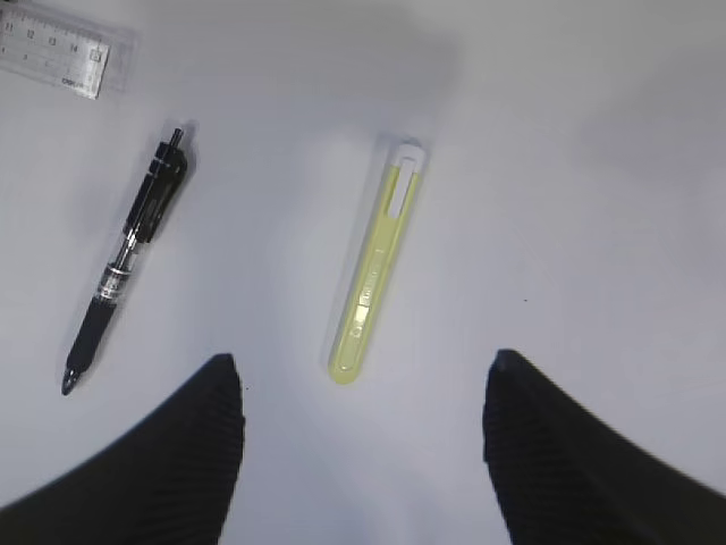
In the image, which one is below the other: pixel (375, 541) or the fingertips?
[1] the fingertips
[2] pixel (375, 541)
[2] pixel (375, 541)
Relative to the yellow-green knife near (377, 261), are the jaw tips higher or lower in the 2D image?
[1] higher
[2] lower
[2] lower
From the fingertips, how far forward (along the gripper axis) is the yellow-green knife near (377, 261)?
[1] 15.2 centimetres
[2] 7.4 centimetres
[1] 15.2 centimetres
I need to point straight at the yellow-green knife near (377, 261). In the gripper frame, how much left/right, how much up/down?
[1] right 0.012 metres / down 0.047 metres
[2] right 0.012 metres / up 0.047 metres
[1] right 0.012 metres / down 0.047 metres
